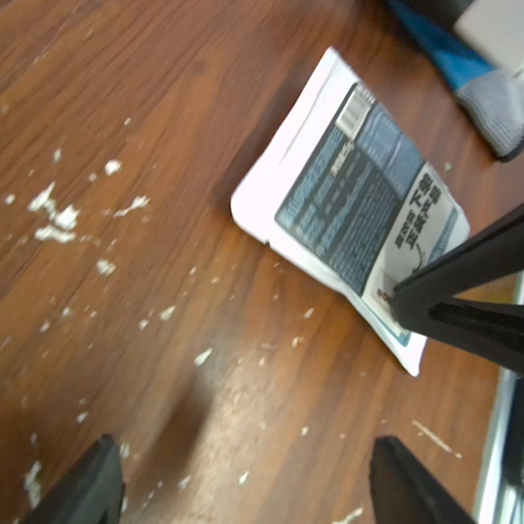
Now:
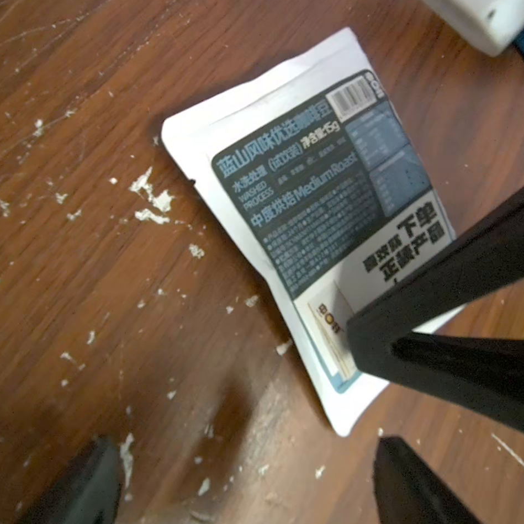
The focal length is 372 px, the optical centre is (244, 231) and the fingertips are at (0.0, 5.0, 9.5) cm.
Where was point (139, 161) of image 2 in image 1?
[39, 177]
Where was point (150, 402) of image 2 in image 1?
[58, 427]
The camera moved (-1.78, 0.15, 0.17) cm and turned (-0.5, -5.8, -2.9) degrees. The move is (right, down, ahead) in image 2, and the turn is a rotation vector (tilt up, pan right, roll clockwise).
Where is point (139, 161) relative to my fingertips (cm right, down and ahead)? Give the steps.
Same point in image 1: (39, 177)
Lens distortion: small
Corrected for the turn = (39, 177) rotated by (0.5, 5.8, 2.9) degrees = (88, 167)
Parallax in x = 88 - 139 = -51 px
Pixels from centre = 88 - 244 = -156 px
Depth = (focal length × move right - pixels from centre × move ahead) / parallax = (372 × (-1.78) - (-156) × 0.17) / (-51) = (-662.16 - (-26.52)) / (-51) = -635.64 / (-51) = 12.5 cm
Right of the camera ≈ -3.5 cm
Down from the camera ≈ -2.2 cm
Offset = (right, down, depth) - fingertips = (-3.5, -2.2, 12.5) - (0.0, 5.0, 9.5) = (-3.5, -7.2, 3.0) cm
If I closed now, would that point be between the fingertips? no
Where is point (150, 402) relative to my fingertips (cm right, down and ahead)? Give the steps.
Same point in image 1: (58, 427)
Lens distortion: small
Corrected for the turn = (58, 427) rotated by (0.5, 5.8, 2.9) degrees = (95, 406)
Parallax in x = 95 - 150 = -55 px
Pixels from centre = 95 - 244 = -149 px
Depth = (focal length × move right - pixels from centre × move ahead) / parallax = (372 × (-1.78) - (-149) × 0.17) / (-55) = (-662.16 - (-25.33)) / (-55) = -636.83 / (-55) = 11.6 cm
Right of the camera ≈ -2.9 cm
Down from the camera ≈ 5.0 cm
Offset = (right, down, depth) - fingertips = (-2.9, 5.0, 11.6) - (0.0, 5.0, 9.5) = (-2.9, 0.0, 2.1) cm
If I closed now, would that point be between the fingertips? no
